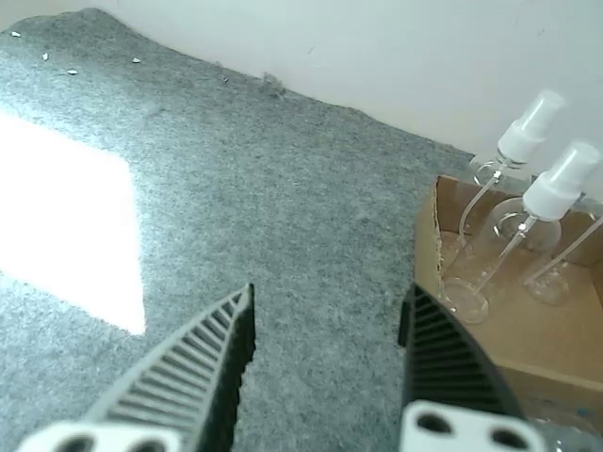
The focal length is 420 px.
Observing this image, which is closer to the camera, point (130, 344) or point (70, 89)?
point (130, 344)

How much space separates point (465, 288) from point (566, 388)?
109mm

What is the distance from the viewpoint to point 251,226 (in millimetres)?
345

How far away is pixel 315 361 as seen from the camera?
0.274 meters

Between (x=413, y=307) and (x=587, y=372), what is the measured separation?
268 millimetres

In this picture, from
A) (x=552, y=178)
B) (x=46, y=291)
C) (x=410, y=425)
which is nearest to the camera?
(x=410, y=425)

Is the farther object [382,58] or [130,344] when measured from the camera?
[382,58]

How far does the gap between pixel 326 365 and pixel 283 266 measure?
3.24 inches

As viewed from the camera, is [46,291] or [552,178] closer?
[552,178]

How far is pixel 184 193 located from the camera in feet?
1.183

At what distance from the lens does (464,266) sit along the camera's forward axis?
30.8 cm

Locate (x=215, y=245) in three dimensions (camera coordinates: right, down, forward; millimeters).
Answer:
(-66, 13, 326)

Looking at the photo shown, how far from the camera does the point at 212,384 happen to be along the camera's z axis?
8.7 cm

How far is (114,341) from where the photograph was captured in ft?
0.865

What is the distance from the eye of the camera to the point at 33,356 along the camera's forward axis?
25.0cm

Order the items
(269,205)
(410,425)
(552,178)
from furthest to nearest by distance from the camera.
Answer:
(269,205), (552,178), (410,425)

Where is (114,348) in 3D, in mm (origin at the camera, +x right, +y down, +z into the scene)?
(-114, 74, 260)

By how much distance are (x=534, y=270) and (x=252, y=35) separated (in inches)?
14.88

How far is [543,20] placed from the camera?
0.372 meters

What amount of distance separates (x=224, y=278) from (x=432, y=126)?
30.2 centimetres

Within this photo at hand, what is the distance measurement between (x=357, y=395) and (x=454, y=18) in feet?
1.133

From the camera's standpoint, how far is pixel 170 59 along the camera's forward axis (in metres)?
0.509

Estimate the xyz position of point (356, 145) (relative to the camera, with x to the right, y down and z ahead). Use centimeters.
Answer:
(5.8, -8.6, 44.5)
